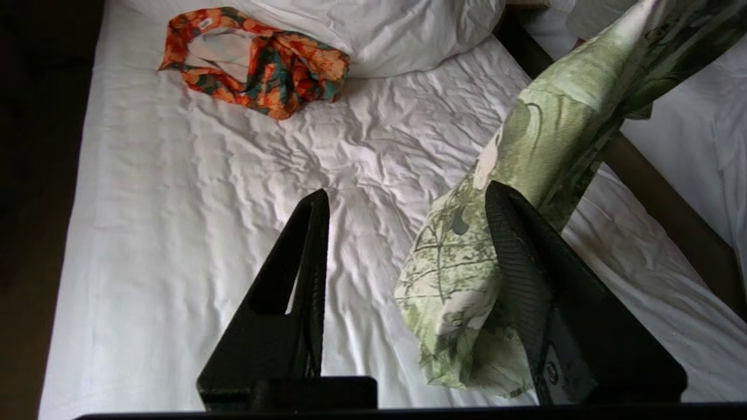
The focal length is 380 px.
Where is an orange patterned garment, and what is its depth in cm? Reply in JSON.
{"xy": [255, 65], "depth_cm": 83.7}
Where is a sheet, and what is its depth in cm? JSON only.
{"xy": [198, 171], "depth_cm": 75.2}
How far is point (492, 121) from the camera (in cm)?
96.1
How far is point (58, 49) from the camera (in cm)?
160.1
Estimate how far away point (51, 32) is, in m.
1.54
